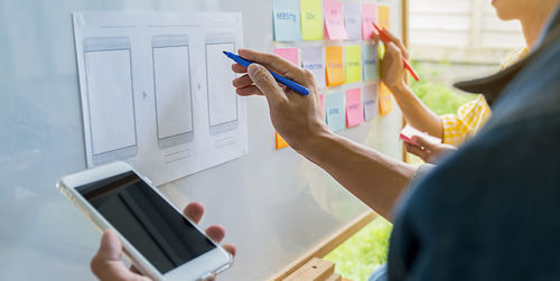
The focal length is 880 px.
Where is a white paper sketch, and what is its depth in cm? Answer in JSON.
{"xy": [159, 91], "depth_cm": 120.5}
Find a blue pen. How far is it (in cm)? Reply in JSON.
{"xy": [274, 75], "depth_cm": 127.3}
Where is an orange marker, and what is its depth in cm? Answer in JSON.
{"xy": [403, 59], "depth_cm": 178.3}
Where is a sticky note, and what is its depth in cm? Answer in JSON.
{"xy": [334, 66], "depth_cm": 159.3}
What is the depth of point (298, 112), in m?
1.31
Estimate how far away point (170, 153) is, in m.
1.23
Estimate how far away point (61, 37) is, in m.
1.08
